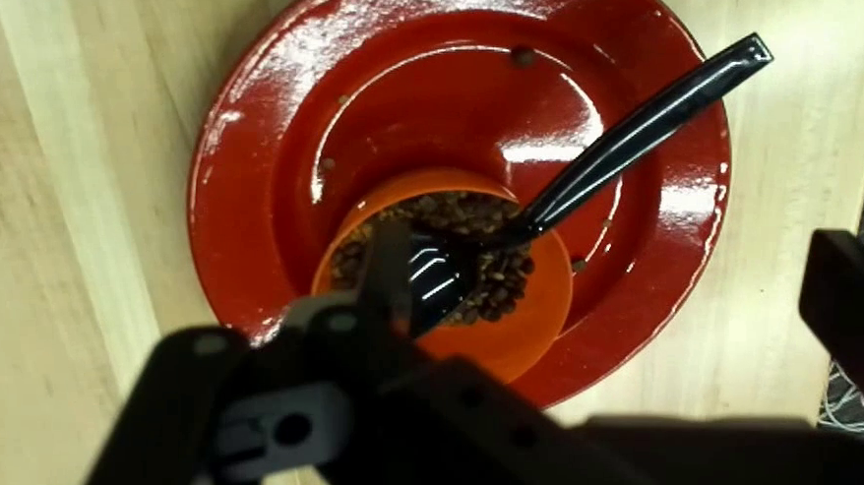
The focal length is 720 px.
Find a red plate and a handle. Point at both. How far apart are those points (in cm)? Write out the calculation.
Red plate: at (379, 89), depth ≈ 33.0 cm
Handle: at (724, 71), depth ≈ 26.7 cm
Gap in the image plane ≈ 13.6 cm
Depth gap = 33.0 - 26.7 = 6.3 cm
Distance = √(gap in the image plane² + depth gap²) = √(13.6² + 6.3²) = 15.0 cm
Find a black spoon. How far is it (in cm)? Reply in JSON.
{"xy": [444, 253], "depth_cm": 33.2}
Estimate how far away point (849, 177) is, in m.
0.402
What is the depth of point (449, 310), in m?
0.334
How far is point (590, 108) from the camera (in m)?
0.353
